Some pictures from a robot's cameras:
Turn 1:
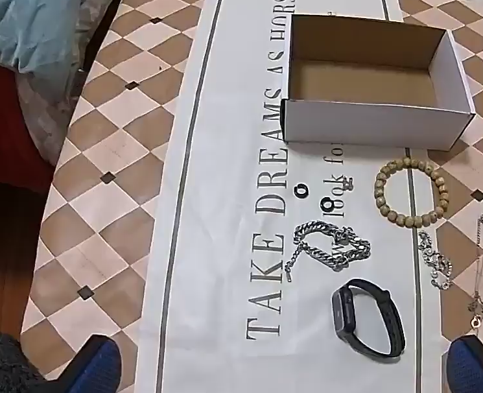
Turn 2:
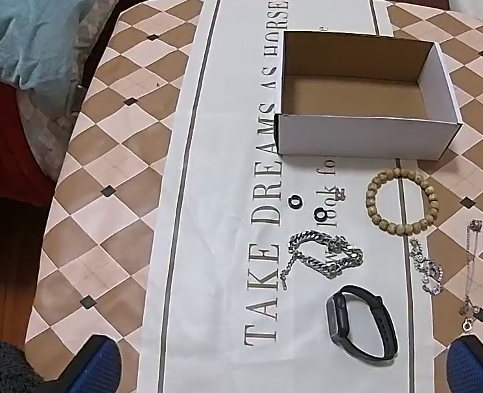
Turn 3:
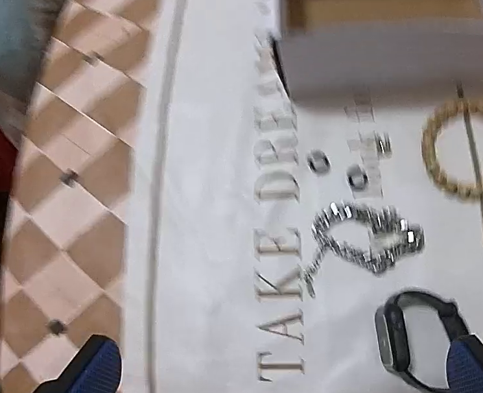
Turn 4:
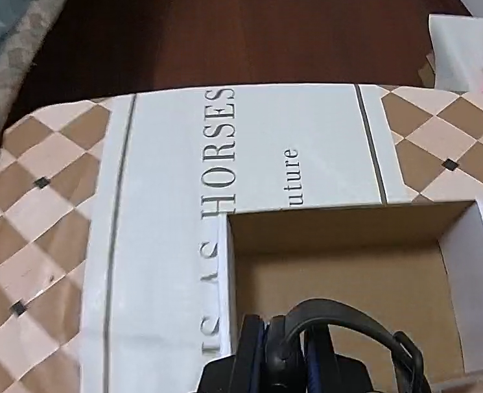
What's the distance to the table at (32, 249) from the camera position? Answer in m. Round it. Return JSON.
{"answer_m": 0.31}
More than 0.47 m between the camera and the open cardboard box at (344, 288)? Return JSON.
{"answer": false}
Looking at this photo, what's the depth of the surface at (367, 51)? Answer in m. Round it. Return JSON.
{"answer_m": 1.05}
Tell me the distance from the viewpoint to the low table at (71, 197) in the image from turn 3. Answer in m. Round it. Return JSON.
{"answer_m": 0.29}
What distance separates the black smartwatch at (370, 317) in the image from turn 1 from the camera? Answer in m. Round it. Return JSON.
{"answer_m": 0.32}
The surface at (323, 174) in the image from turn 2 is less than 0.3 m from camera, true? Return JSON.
{"answer": false}
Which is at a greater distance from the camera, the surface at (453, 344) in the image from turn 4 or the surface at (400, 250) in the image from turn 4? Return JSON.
{"answer": "surface at (400, 250) in the image from turn 4"}
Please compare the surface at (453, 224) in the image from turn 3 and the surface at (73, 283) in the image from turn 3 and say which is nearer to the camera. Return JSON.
{"answer": "surface at (453, 224) in the image from turn 3"}
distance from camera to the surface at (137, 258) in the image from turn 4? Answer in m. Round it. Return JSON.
{"answer_m": 0.31}
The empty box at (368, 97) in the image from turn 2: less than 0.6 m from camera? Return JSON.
{"answer": true}
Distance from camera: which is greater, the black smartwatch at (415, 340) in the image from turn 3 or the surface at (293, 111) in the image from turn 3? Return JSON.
{"answer": "surface at (293, 111) in the image from turn 3"}
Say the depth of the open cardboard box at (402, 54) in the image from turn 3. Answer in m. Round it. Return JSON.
{"answer_m": 0.24}
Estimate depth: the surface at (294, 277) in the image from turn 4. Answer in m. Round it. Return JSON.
{"answer_m": 0.29}
